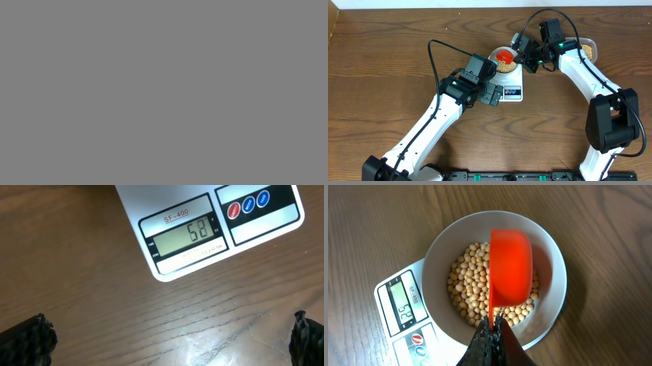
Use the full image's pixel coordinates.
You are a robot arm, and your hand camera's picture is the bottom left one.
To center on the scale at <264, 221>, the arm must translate right.
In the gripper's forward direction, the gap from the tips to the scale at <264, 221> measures 0.14 meters.
